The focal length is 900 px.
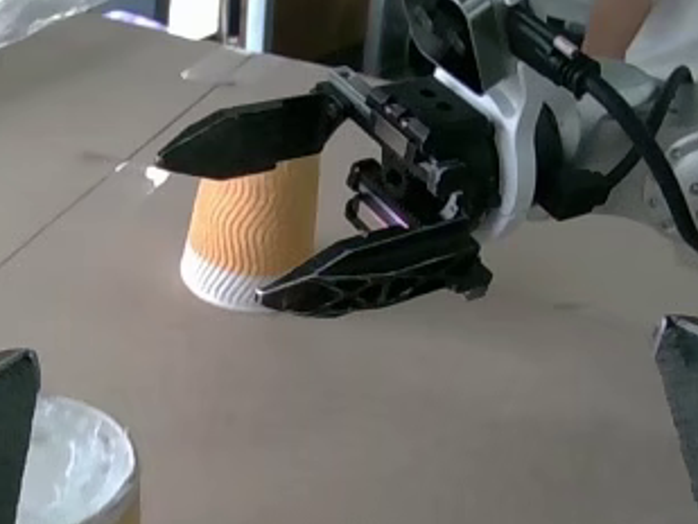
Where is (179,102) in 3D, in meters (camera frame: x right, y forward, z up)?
(-0.126, 0.663, 0.118)

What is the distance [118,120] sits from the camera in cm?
61.4

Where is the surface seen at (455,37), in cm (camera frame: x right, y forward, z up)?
(3.7, 32.9, 8.0)

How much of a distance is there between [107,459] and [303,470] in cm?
13.3

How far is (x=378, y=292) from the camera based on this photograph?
1.108 ft

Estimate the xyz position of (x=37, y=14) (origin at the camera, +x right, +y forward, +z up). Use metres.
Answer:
(-0.240, 0.678, 0.191)

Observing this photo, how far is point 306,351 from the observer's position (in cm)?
41.2

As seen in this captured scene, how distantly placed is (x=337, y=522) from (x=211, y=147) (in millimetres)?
152

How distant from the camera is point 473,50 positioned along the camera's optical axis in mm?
324

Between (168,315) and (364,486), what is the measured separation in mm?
138

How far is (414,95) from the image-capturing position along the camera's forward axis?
1.139 feet

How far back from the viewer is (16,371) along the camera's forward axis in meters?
0.10

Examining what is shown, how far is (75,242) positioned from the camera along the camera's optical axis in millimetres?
468

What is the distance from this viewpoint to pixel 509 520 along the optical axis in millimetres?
338

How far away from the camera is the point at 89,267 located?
0.45 meters

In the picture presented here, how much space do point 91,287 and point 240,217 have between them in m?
0.09

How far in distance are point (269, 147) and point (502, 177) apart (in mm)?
93
